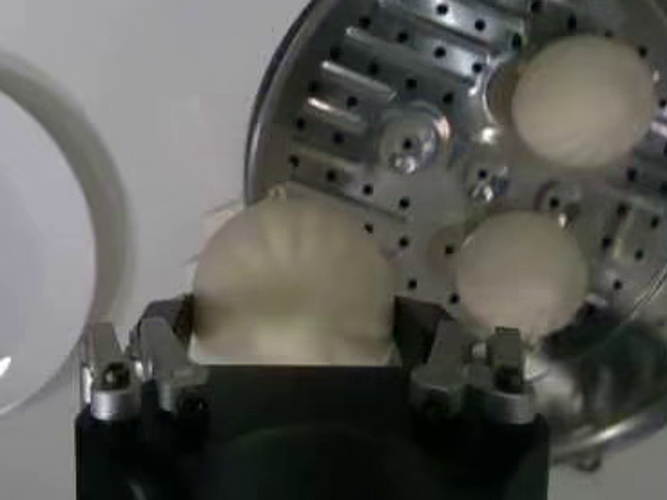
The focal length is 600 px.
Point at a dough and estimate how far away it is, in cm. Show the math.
Pixel: (586, 96)
Edge pixels: (583, 37), (583, 167)
Size in the image = 167 - 37 = 130 px
Actual size ≈ 7.3 cm
Distance = focal length · actual size / size in the image = 600 · 7.3 / 130 = 33.7 cm
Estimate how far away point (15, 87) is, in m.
0.49
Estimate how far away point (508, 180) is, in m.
0.37
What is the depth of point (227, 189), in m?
0.51
